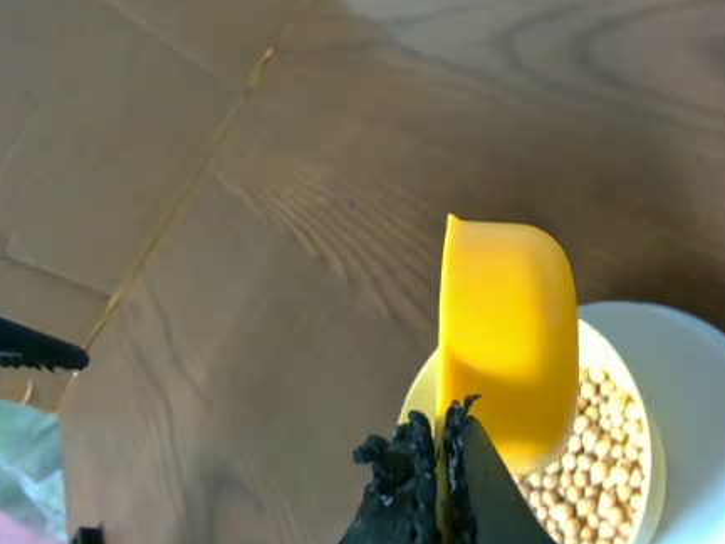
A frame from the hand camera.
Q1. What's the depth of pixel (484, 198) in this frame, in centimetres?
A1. 39.4 centimetres

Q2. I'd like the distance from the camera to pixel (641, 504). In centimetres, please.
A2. 17.8 centimetres

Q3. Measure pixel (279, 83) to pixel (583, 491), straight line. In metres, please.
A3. 0.726 metres

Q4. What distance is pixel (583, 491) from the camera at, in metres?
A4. 0.214 metres

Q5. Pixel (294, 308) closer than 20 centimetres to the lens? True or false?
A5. false

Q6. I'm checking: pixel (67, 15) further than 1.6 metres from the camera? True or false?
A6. false

